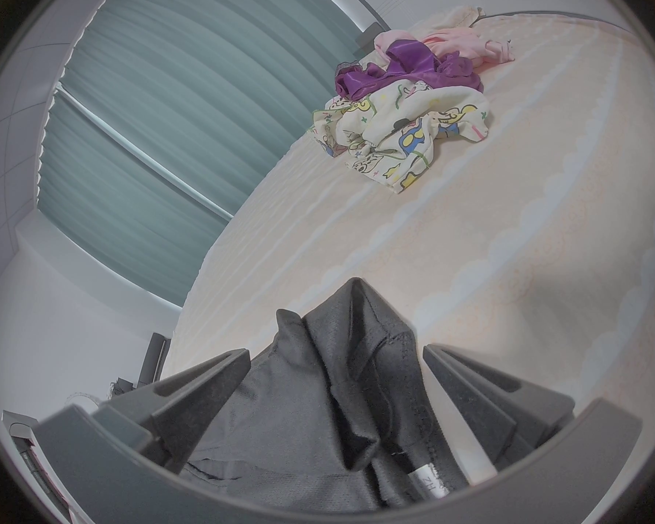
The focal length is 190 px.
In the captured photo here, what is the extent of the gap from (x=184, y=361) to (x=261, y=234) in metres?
0.447

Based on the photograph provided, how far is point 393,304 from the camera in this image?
0.121 meters

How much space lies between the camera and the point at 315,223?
25.4cm

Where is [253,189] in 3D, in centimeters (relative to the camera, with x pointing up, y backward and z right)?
(59.2, -145.1, -61.7)

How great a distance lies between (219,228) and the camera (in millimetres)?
1589

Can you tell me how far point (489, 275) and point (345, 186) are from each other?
206mm

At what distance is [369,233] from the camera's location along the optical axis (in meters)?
0.170

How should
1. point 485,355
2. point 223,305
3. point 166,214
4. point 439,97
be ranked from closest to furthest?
point 485,355, point 439,97, point 223,305, point 166,214

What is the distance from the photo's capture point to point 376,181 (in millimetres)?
201

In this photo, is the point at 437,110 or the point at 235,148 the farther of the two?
the point at 235,148

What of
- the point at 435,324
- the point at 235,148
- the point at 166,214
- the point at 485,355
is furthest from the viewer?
the point at 166,214

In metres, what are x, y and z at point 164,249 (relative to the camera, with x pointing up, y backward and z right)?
(0.111, -1.568, -1.652)

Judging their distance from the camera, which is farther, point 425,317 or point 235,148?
point 235,148

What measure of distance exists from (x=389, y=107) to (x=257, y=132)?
1398 millimetres

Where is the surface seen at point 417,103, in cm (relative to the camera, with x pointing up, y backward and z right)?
(15.5, -14.0, 8.9)

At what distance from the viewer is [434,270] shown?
11.0 cm

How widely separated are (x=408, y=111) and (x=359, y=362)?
0.752 feet

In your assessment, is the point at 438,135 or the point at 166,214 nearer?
the point at 438,135

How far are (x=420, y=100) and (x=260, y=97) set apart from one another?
1448 mm

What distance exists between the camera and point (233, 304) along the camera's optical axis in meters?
0.342

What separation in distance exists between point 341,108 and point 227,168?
1.415 m

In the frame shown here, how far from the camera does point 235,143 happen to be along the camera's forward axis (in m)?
1.189

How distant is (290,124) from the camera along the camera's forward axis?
1.190 metres
